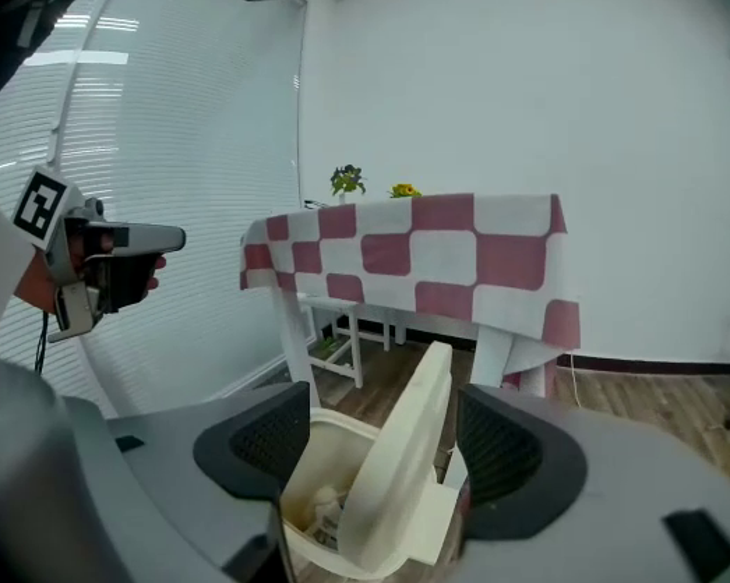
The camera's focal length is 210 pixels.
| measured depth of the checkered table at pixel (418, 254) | 27.6 cm. |
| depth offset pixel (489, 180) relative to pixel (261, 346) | -21.9 cm. |
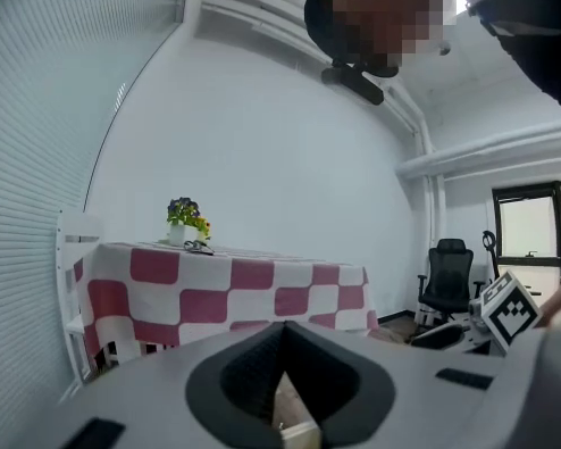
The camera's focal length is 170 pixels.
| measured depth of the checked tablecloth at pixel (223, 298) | 26.8 cm. |
